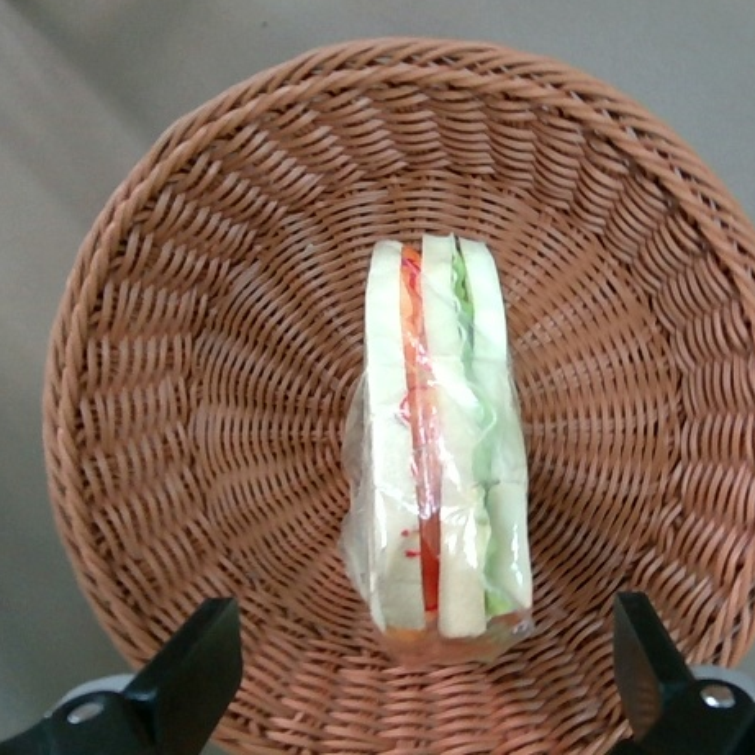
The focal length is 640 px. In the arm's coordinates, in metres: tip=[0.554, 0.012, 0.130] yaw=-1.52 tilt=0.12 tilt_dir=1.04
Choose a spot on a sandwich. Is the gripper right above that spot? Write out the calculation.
Sandwich: pixel (436, 444)
Going straight down, the gripper lands at: (428, 559)
Offset right in the picture ≈ 0.000 m
Offset up in the picture ≈ 0.029 m
Picture right, in the arm's axes = (cos(yaw), sin(yaw)) = (cos(-1.52), sin(-1.52)) = (0.051, -0.999)
Picture up, in the arm's axes = (-sin(yaw), cos(yaw)) = (0.999, 0.051)
Move = offset right × picture right + offset up × picture up = 0.000 × (0.051, -0.999) + 0.029 × (0.999, 0.051) = (0.029, 0.001) m
New position = tip + move = (0.554, 0.012) + (0.029, 0.001) = (0.583, 0.013) m
Length of the move = √(0.029² + 0.001²) = 0.029 m
Lined up (within 0.02 m)? 0.029 ≥ 0.02, so no
